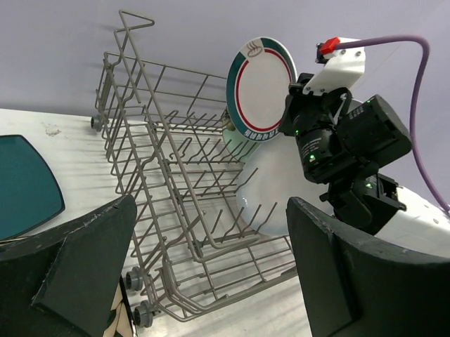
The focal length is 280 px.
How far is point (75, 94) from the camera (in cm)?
55.7
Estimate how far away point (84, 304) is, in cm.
9.6
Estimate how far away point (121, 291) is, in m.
0.40
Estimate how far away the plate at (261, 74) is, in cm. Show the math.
True span ≈ 18.9 cm
Edge pixels: (241, 133), (275, 40)
Span in pixels = √((275 − 241)² + (133 − 40)²) = 99 px
Distance = focal length × true span / span in pixels = 280 × 18.9 / 99 = 53.5 cm
